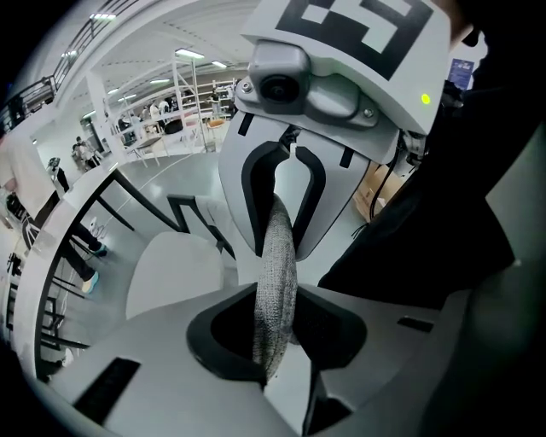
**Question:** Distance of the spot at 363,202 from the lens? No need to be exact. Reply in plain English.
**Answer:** The spot at 363,202 appears at a camera distance of 118 cm.

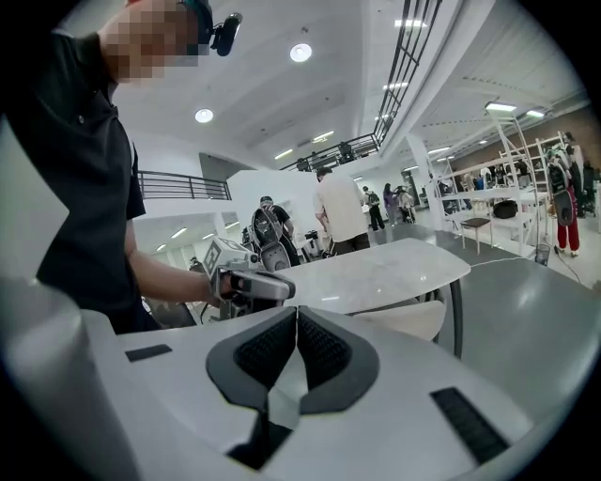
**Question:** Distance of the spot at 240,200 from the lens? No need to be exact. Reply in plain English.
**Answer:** The spot at 240,200 appears at a camera distance of 481 cm.

